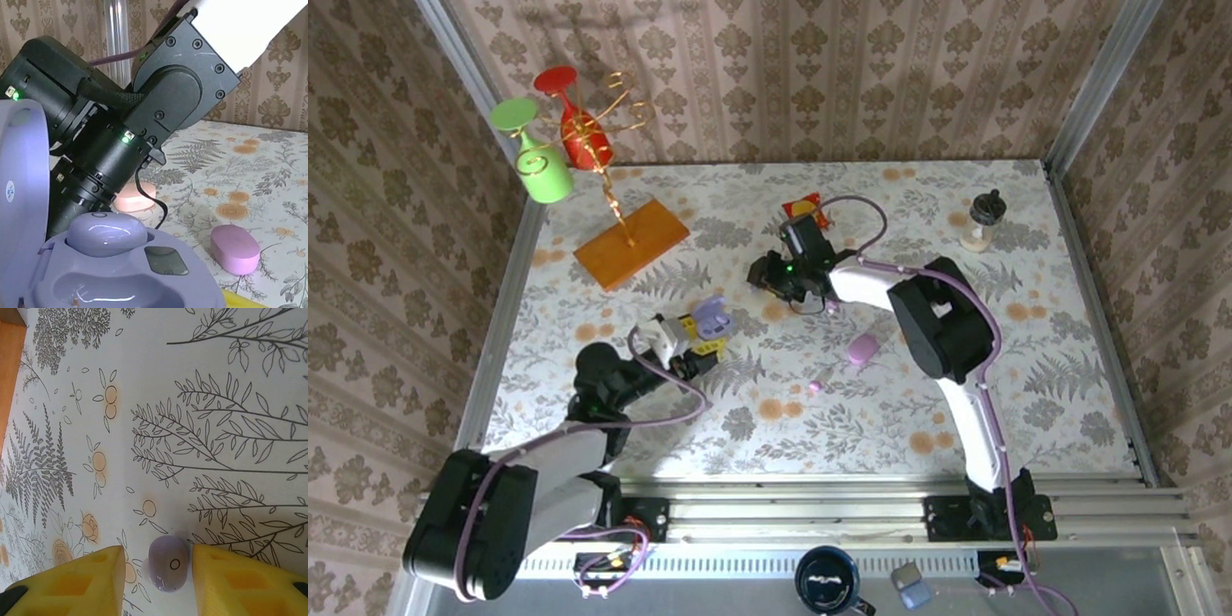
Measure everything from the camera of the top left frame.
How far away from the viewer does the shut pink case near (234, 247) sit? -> around 0.339 metres
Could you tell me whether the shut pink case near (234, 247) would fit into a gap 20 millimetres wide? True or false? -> false
